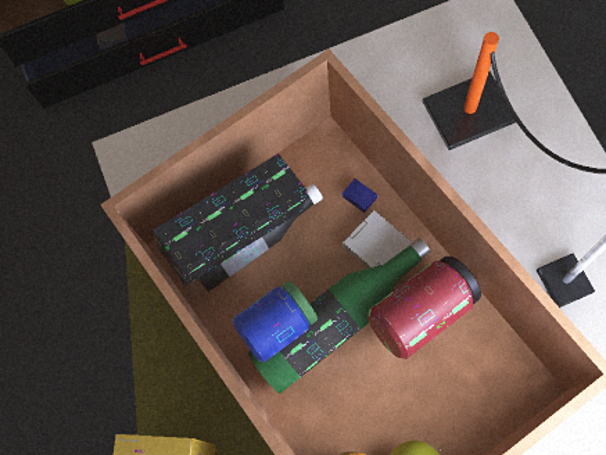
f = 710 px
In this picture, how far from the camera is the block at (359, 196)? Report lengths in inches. Around 44.9 inches
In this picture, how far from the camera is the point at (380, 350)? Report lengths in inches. Around 42.2 inches
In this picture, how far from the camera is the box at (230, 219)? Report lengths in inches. Around 39.7 inches
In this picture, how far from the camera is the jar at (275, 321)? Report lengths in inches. Around 37.2 inches
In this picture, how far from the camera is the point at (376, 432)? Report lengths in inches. Around 40.6 inches
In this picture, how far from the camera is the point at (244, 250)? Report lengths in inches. Around 42.7 inches
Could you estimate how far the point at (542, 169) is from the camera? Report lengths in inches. Around 45.6 inches
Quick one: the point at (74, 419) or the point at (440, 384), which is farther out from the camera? The point at (74, 419)
